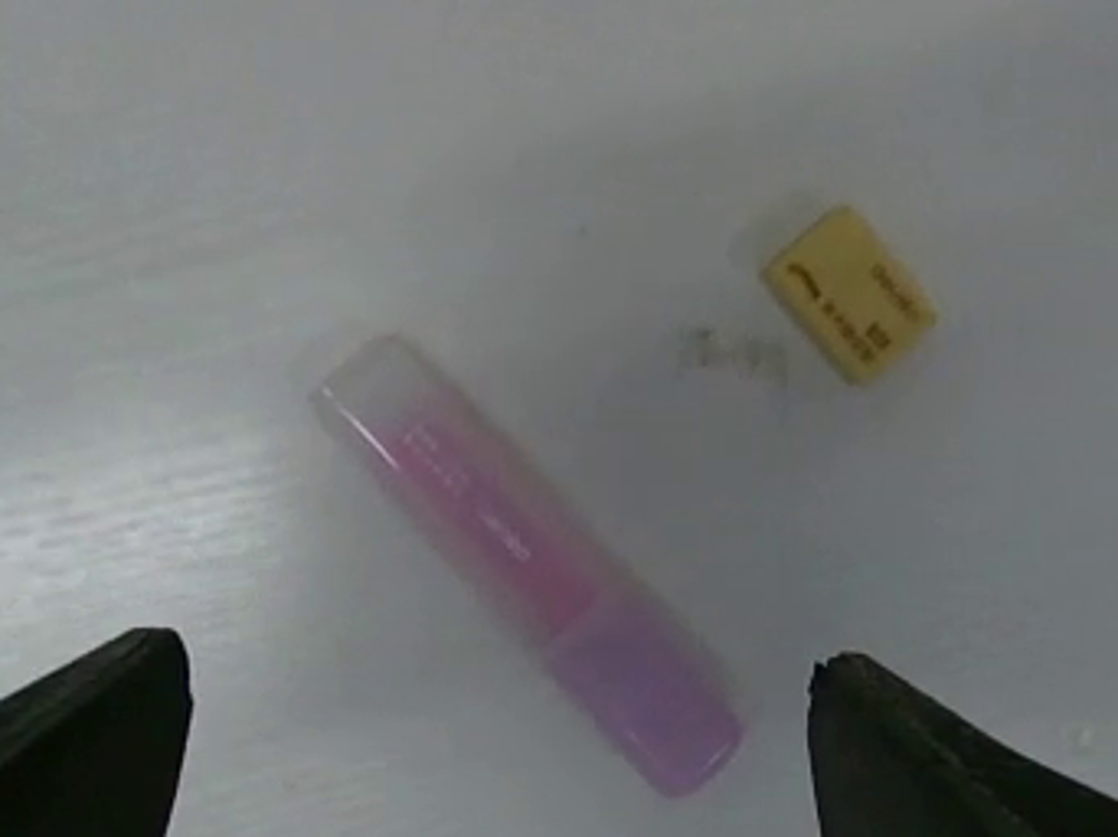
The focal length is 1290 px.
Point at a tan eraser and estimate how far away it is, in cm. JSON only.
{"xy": [851, 292], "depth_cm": 27.5}
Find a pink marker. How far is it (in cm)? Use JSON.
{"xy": [527, 570], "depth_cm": 28.6}
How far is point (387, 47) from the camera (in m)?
0.275
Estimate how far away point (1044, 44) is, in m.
0.284
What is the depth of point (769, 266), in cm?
27.4
